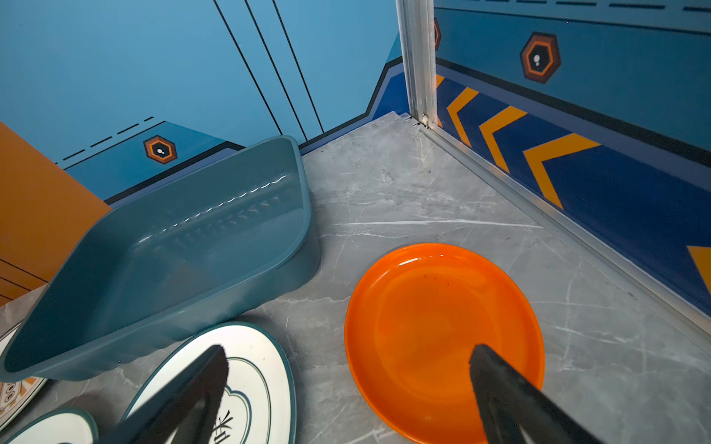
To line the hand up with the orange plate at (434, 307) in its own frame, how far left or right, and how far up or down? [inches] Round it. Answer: right by 3 inches, down by 3 inches
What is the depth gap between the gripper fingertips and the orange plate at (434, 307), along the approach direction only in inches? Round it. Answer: 4 inches
